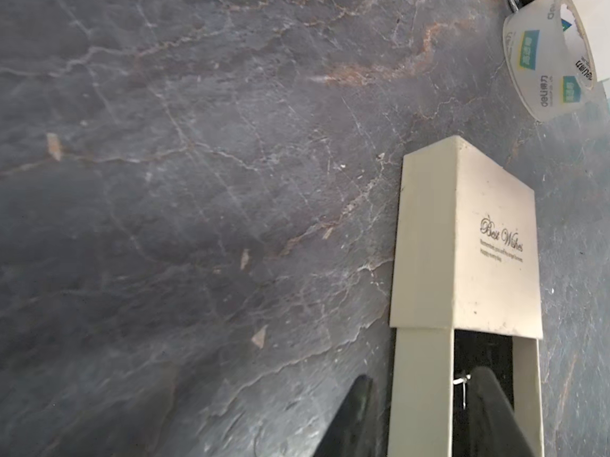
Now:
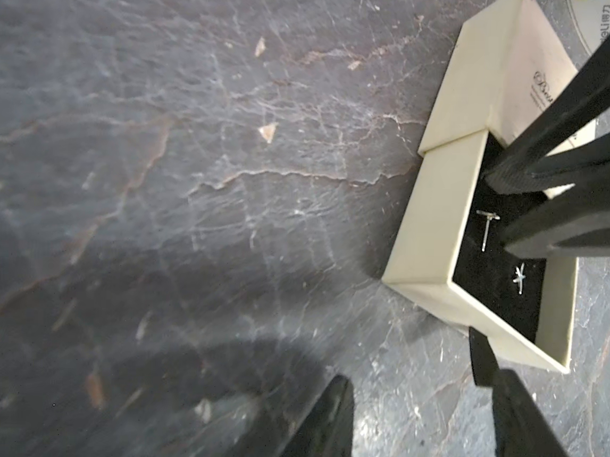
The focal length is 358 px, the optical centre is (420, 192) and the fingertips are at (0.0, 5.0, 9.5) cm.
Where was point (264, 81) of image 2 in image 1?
[251, 290]
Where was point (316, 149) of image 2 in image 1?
[303, 332]
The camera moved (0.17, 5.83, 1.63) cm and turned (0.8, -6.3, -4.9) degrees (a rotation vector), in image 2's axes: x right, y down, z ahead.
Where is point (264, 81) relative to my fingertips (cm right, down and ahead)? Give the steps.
Same point in image 1: (251, 290)
Lens distortion: small
Corrected for the turn = (251, 290) rotated by (-0.8, 6.3, 4.9) degrees = (289, 278)
Parallax in y = 278 - 81 = 197 px
Pixels from centre = 278 - 192 = 86 px
Depth = (focal length * move down - pixels from centre * move ahead) / parallax = (358 * 5.83 - 86 * 1.63) / 197 = (2087.14 - 140.18) / 197 = 1946.96 / 197 = 9.9 cm
Right of the camera ~ -4.4 cm
Down from the camera ~ -2.9 cm
From the fingertips = (right, down, depth) - fingertips = (-4.4, -2.9, 9.9) - (0.0, 5.0, 9.5) = (-4.4, -7.9, 0.4) cm
Would the fingertips close on that exact spot? no
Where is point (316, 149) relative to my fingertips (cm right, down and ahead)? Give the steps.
Same point in image 1: (303, 332)
Lens distortion: small
Corrected for the turn = (303, 332) rotated by (-0.8, 6.3, 4.9) degrees = (333, 325)
Parallax in y = 325 - 149 = 176 px
Pixels from centre = 325 - 192 = 133 px
Depth = (focal length * move down - pixels from centre * move ahead) / parallax = (358 * 5.83 - 133 * 1.63) / 176 = (2087.14 - 216.79) / 176 = 1870.35 / 176 = 10.6 cm
Right of the camera = (x - centre x) * depth / focal length = (316 - 420) * 10.6 / 358 = -3.1 cm
Down from the camera = (y - centre y) * depth / focal length = (149 - 192) * 10.6 / 358 = -1.3 cm
From the fingertips = (right, down, depth) - fingertips = (-3.1, -1.3, 10.6) - (0.0, 5.0, 9.5) = (-3.1, -6.3, 1.1) cm
Would the fingertips close on that exact spot? no
